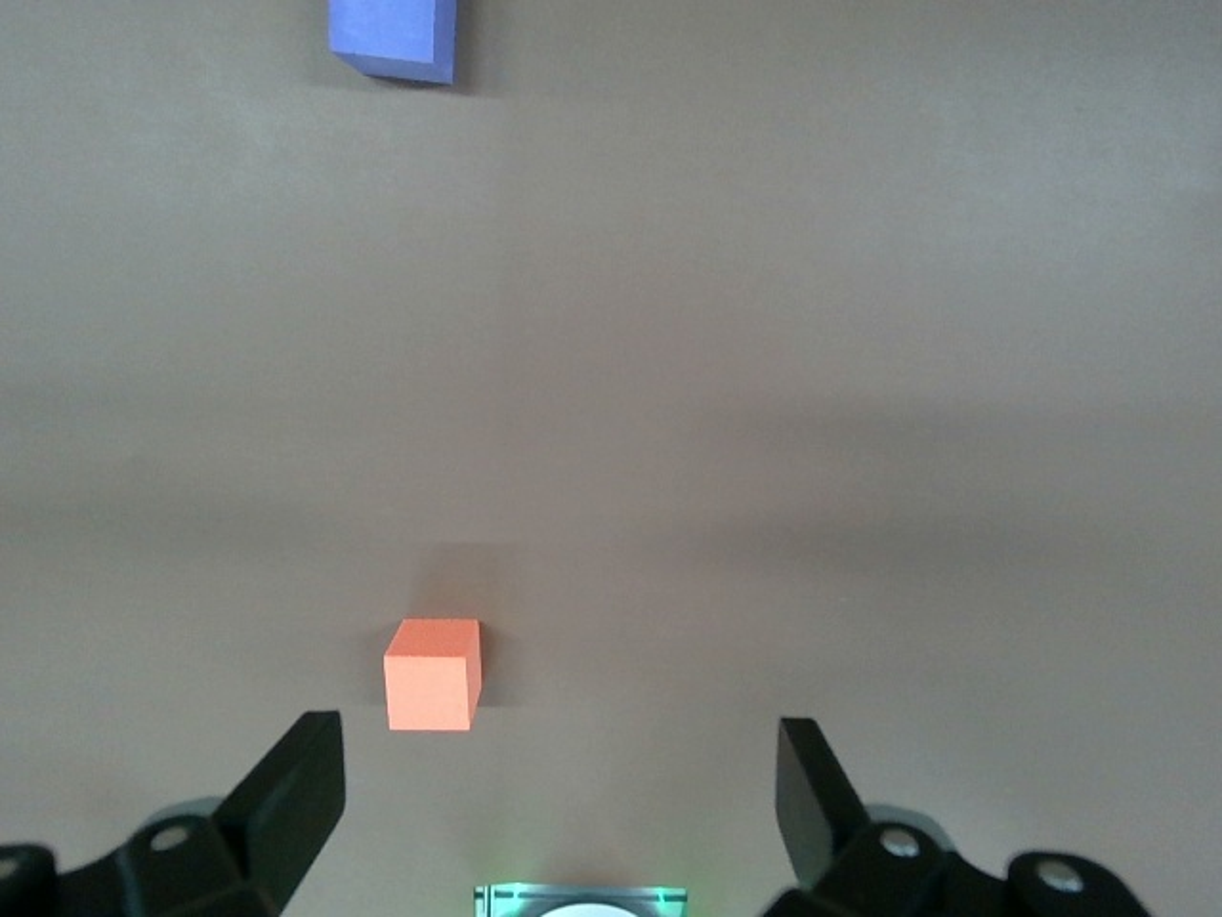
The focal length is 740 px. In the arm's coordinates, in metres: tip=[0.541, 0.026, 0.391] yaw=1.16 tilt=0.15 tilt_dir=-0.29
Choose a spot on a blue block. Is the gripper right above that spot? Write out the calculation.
Blue block: pixel (401, 39)
Spot straight below the gripper: (585, 402)
Offset right in the image ≈ -0.099 m
Offset up in the image ≈ 0.224 m
Image right, in the arm's axes = (cos(yaw), sin(yaw)) = (cos(1.16), sin(1.16)) = (0.399, 0.917)
Image up, in the arm's axes = (-sin(yaw), cos(yaw)) = (-0.917, 0.399)
Move = offset right × image right + offset up × image up = -0.099 × (0.399, 0.917) + 0.224 × (-0.917, 0.399) = (-0.245, -0.001) m
Goal = tip + move = (0.541, 0.026) + (-0.245, -0.001) = (0.296, 0.025) m
Distance to move = √((-0.245)² + (-0.001)²) = 0.245 m
Lined up (within 0.02 m)? 0.245 ≥ 0.02, so no
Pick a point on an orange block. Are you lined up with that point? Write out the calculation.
Orange block: pixel (434, 679)
Spot straight below the gripper: (585, 402)
Offset right in the image ≈ -0.116 m
Offset up in the image ≈ -0.195 m
Image right, in the arm's axes = (cos(yaw), sin(yaw)) = (cos(1.16), sin(1.16)) = (0.399, 0.917)
Image up, in the arm's axes = (-sin(yaw), cos(yaw)) = (-0.917, 0.399)
Move = offset right × image right + offset up × image up = -0.116 × (0.399, 0.917) + (-0.195) × (-0.917, 0.399) = (0.133, -0.184) m
Goal = tip + move = (0.541, 0.026) + (0.133, -0.184) = (0.674, -0.158) m
Distance to move = √(0.133² + (-0.184)²) = 0.227 m
Lined up (within 0.02 m)? 0.227 ≥ 0.02, so no
